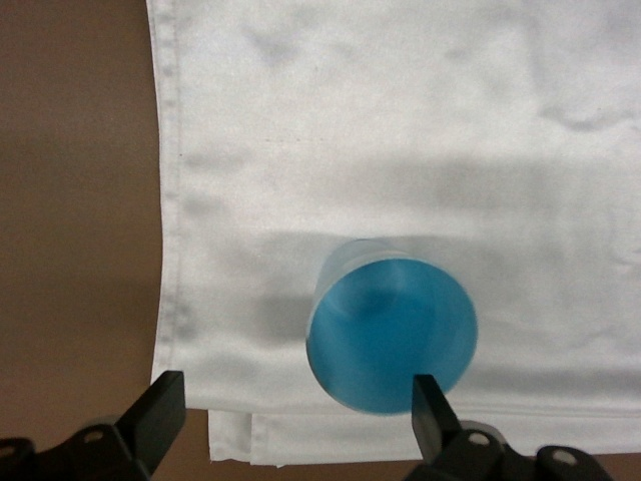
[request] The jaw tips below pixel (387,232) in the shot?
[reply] Yes.
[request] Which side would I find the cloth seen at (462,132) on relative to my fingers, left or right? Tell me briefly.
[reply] Right.
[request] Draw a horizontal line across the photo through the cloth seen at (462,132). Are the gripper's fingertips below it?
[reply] Yes.
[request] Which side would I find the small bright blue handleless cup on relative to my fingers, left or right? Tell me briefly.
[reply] Right.
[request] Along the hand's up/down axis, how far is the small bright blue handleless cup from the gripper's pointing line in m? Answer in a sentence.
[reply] Jog 0.008 meters up.
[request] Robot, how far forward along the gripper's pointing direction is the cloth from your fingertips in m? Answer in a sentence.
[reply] I'd say 0.082 meters.
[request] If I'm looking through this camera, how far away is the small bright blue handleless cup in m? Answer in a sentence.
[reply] I'd say 0.243 meters.
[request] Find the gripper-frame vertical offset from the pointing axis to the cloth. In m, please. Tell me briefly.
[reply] Around 0.124 meters up, I think.
